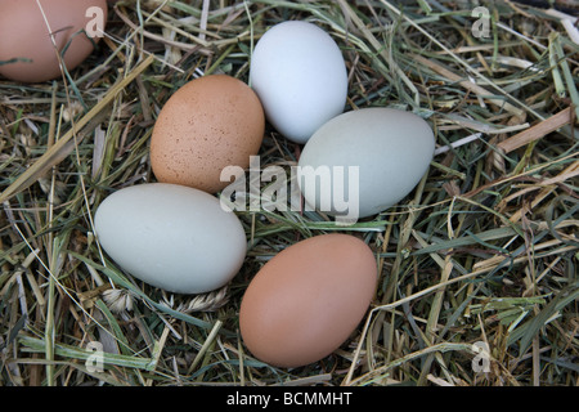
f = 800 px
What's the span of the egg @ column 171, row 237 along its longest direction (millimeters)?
Roughly 58 mm

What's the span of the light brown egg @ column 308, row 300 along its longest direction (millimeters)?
Roughly 57 mm

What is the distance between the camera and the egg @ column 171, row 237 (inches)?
Roughly 11.6 in

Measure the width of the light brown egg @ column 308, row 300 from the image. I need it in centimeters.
Roughly 4.0 cm

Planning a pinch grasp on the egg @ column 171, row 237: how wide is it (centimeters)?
Roughly 3.9 cm

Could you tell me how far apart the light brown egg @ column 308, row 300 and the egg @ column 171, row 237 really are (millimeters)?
Roughly 56 mm

